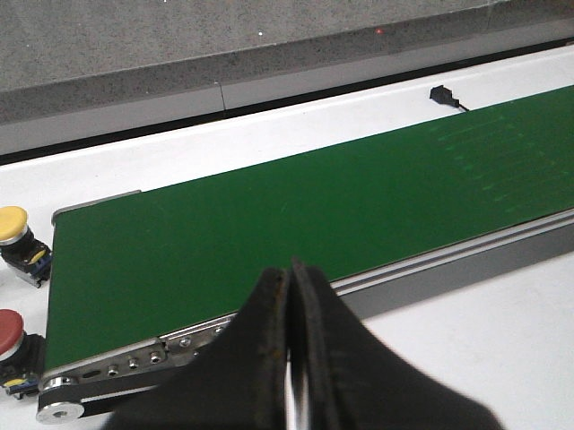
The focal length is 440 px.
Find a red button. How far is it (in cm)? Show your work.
Location: (11, 320)
Edges: (11, 310), (11, 348)
Span in pixels = 348 - 310 = 38 px
True span ≈ 2.7 cm
Depth = focal length · true span / span in pixels = 440 · 2.7 / 38 = 31.3 cm
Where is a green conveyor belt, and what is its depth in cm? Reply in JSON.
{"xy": [152, 263], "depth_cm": 34.8}
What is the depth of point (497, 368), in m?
0.343
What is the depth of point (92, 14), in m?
0.515
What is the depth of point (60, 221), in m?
0.383
